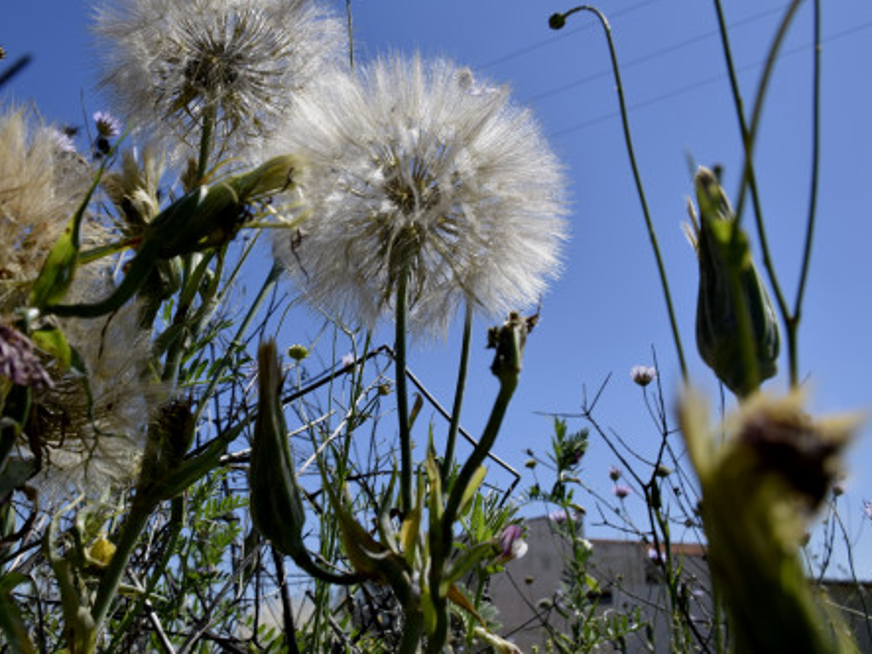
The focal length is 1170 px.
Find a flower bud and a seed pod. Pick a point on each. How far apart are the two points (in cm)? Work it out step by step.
Flower bud: at (731, 296), depth ≈ 21.6 cm
Seed pod: at (278, 473), depth ≈ 24.1 cm
Difference across the image ≈ 9.2 cm
Depth difference = 24.1 − 21.6 = 2.5 cm
Straight-line distance = √(difference across the image² + depth difference²) = √(9.2² + 2.5²) = 9.5 cm
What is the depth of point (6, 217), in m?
0.228
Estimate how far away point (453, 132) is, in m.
0.323
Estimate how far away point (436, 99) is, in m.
0.329
